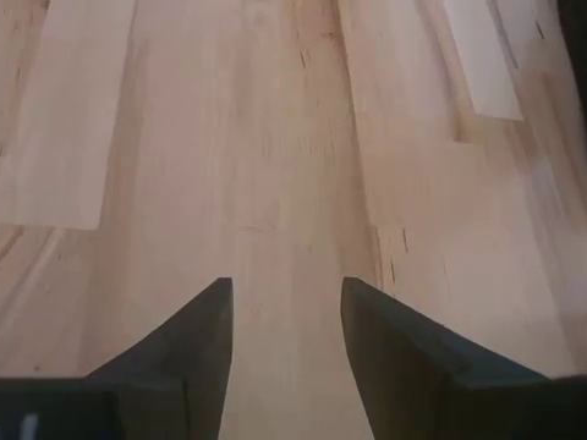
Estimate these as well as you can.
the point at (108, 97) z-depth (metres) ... 0.20
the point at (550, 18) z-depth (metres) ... 0.37
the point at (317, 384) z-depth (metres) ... 0.18
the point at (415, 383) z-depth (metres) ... 0.07
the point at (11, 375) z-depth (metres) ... 0.14
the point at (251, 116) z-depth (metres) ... 0.23
